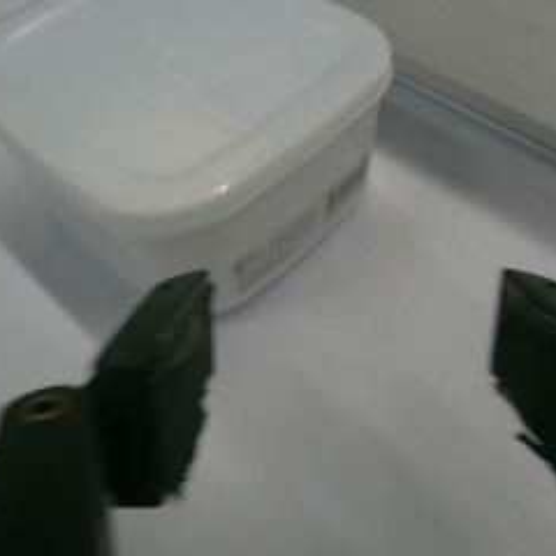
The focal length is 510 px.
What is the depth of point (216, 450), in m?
0.157
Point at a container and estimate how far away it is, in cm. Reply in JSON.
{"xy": [246, 149], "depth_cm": 13.4}
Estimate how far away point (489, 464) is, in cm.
15.2
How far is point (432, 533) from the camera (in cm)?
14.2
